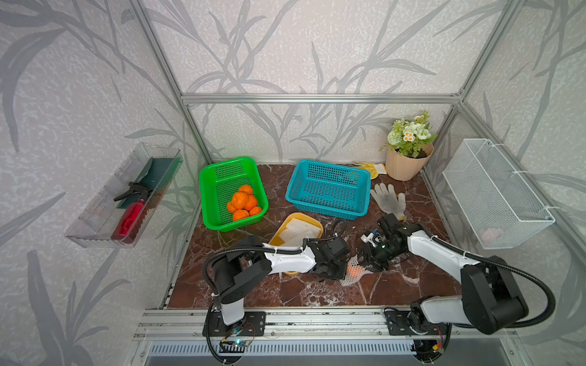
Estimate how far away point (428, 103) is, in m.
1.005
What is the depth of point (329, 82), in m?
0.933
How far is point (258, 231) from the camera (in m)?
0.979
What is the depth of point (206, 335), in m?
0.710
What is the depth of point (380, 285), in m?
0.838
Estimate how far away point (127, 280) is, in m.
0.714
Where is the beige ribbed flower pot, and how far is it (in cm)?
(400, 166), 107.5 cm
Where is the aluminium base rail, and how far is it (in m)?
(359, 336), 0.737 m
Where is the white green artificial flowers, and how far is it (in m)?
(411, 138), 0.883 m
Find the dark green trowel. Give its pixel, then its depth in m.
(163, 171), 0.700 m
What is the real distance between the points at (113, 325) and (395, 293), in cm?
90.8
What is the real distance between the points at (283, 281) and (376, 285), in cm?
34.8
